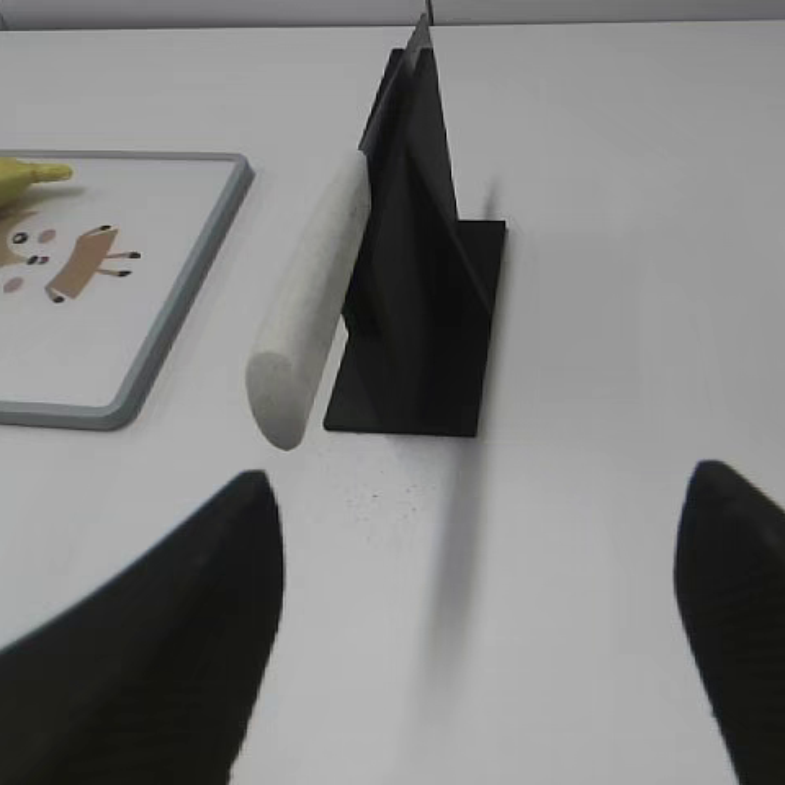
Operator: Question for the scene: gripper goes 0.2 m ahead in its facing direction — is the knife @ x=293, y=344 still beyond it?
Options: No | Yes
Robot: No
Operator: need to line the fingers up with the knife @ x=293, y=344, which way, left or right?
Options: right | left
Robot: left
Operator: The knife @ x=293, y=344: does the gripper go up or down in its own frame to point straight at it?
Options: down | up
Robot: down
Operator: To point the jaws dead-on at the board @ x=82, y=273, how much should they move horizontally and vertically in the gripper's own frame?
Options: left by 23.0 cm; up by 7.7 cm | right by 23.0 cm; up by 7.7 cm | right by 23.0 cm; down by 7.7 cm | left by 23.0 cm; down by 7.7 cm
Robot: left by 23.0 cm; down by 7.7 cm
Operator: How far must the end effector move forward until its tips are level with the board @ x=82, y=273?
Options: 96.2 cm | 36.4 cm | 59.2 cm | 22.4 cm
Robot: 36.4 cm
